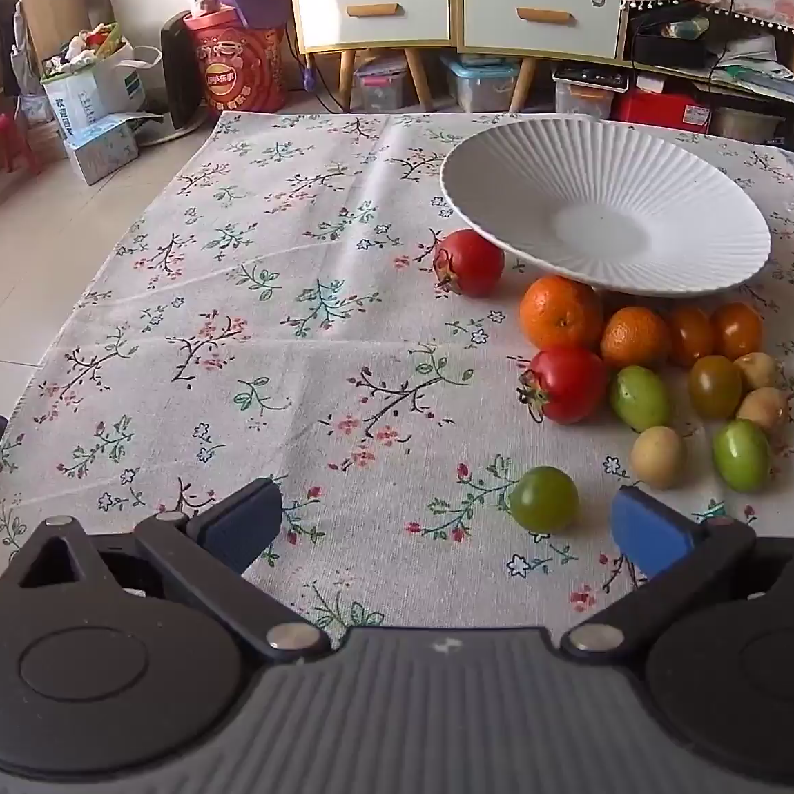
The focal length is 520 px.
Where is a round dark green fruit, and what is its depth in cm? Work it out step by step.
Pixel: (544, 502)
Endpoints: (521, 525), (569, 477)
Span in the image = √((569 - 521)² + (525 - 477)²) = 68 px
Physical span ≈ 2.7 cm
Distance from the camera = focal length × physical span / span in the image = 520 × 2.7 / 68 = 20.6 cm
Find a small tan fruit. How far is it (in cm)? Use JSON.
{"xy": [659, 449], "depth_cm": 20.6}
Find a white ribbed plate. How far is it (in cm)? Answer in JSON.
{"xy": [609, 206], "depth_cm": 33.8}
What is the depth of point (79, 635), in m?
0.049
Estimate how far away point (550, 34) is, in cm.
98.4
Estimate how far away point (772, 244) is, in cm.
32.7
